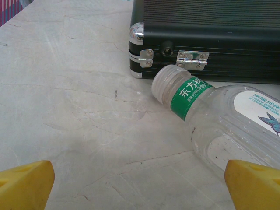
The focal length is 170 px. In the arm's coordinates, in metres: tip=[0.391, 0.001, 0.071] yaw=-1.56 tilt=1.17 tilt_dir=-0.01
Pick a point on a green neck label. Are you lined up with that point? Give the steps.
Green neck label: pixel (186, 97)
Spot straight below the gripper: (135, 195)
Gap right in the picture ≈ 0.042 m
Gap up in the picture ≈ 0.066 m
Picture right, in the arm's axes = (cos(yaw), sin(yaw)) = (cos(-1.56), sin(-1.56)) = (0.011, -1.000)
Picture up, in the arm's axes = (-sin(yaw), cos(yaw)) = (1.000, 0.011)
Move = gap right × picture right + gap up × picture up = 0.042 × (0.011, -1.000) + 0.066 × (1.000, 0.011) = (0.066, -0.041) m
Target = tip + move = (0.391, 0.001) + (0.066, -0.041) = (0.457, -0.040) m
Distance to move = √(0.066² + (-0.041)²) = 0.078 m
Lined up (within 0.02 m)? 0.078 ≥ 0.02, so no
